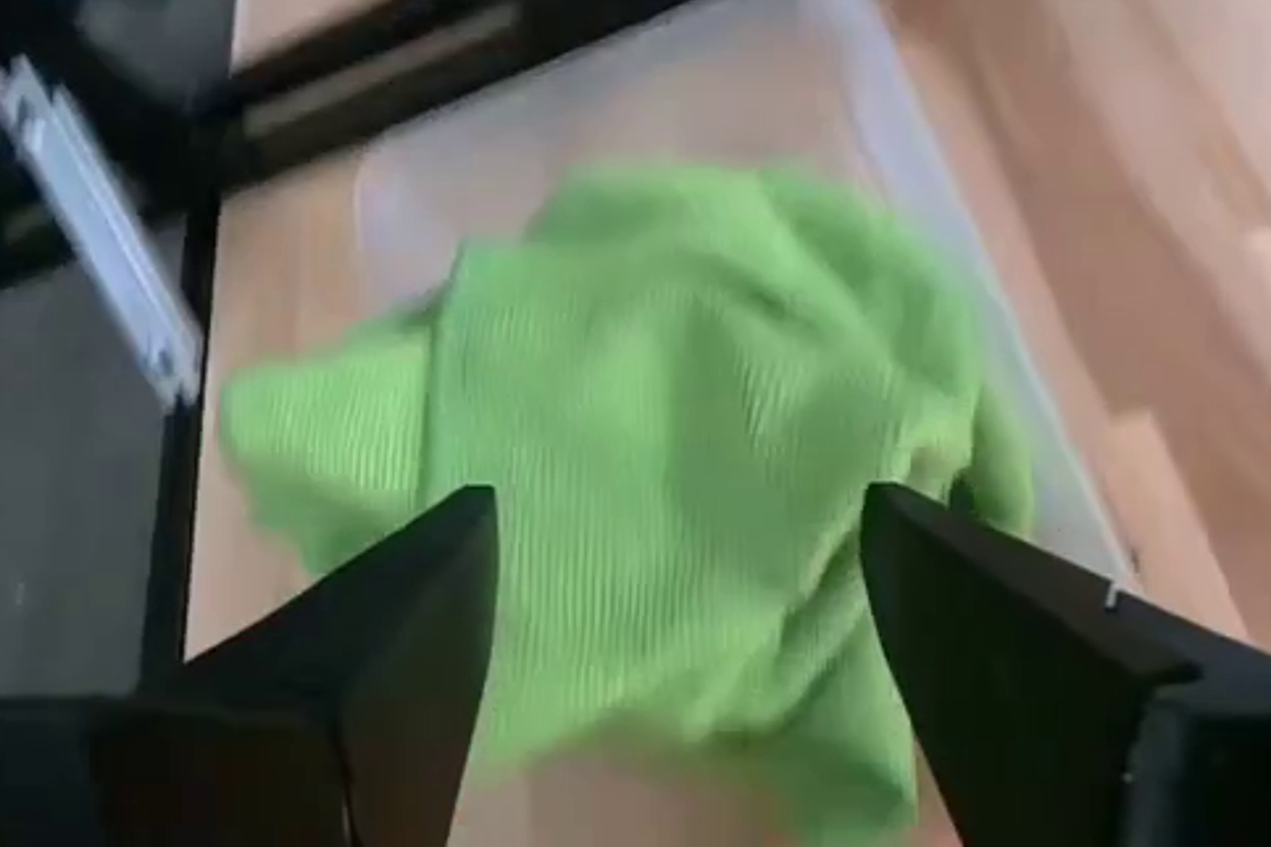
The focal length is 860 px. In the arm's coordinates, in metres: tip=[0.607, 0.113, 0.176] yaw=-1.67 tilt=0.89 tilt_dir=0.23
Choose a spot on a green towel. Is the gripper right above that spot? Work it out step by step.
Green towel: at (680, 364)
Spot straight below the gripper: (815, 638)
Error right in the picture ≈ -0.020 m
Error up in the picture ≈ 0.058 m
Picture right, in the arm's axes = (cos(yaw), sin(yaw)) = (cos(-1.67), sin(-1.67)) = (-0.099, -0.995)
Picture up, in the arm's axes = (-sin(yaw), cos(yaw)) = (0.995, -0.099)
Move = error right * picture right + error up * picture up = -0.020 * (-0.099, -0.995) + 0.058 * (0.995, -0.099) = (0.060, 0.014) m
Goal = tip + move = (0.607, 0.113) + (0.060, 0.014) = (0.667, 0.127) m
Distance to move = sqrt(0.060^2 + 0.014^2) = 0.062 m
Lined up (within 0.02 m)? 0.062 >= 0.02, so no
